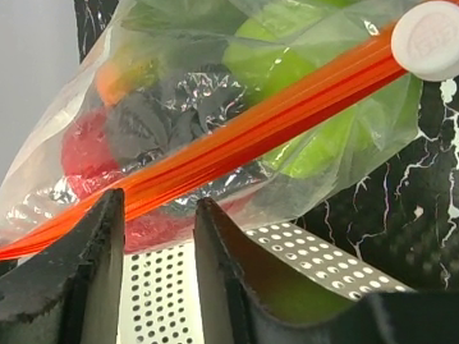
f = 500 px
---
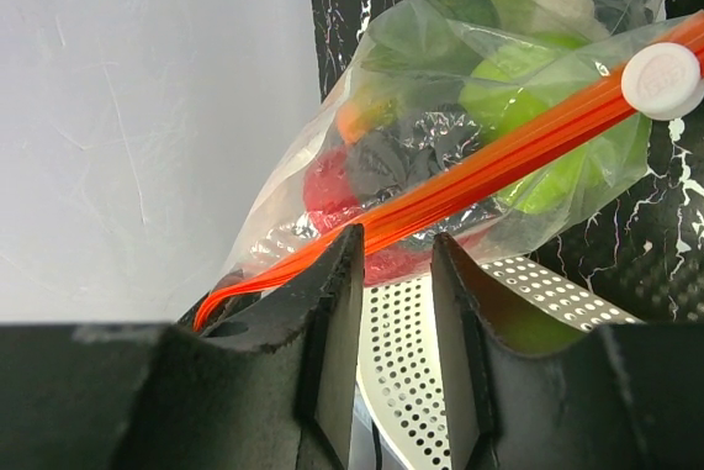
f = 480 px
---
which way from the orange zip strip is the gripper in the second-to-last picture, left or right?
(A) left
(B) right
(A) left

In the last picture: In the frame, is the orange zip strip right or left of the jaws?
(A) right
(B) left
(A) right

